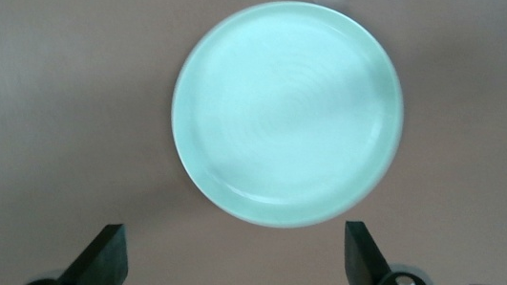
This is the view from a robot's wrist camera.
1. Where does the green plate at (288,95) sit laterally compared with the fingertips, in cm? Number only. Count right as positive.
+3.3
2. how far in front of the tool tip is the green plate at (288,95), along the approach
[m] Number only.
0.150
